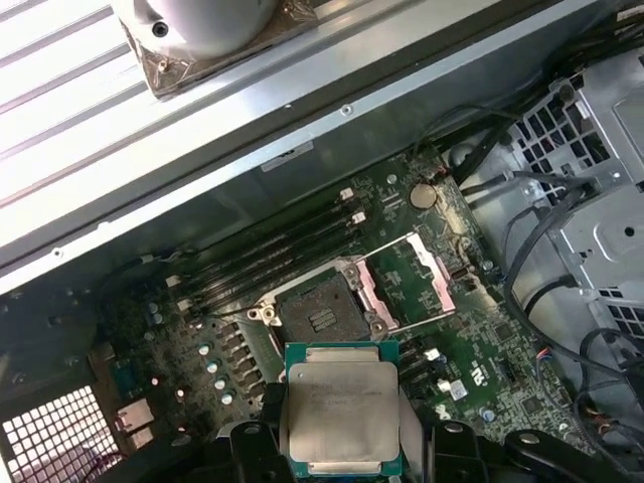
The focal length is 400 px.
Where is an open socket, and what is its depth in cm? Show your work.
Pixel: (320, 317)
Opposite edges: (279, 337), (375, 289)
Size in pixels = √((375 − 279)² + (337 − 289)²) = 107 px
Actual size ≈ 8.3 cm
Distance = focal length × actual size / size in pixels = 400 × 8.3 / 107 = 31.0 cm
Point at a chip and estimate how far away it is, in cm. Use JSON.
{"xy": [341, 413], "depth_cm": 15.4}
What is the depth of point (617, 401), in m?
0.310
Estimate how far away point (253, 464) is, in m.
0.094
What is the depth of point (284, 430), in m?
0.136
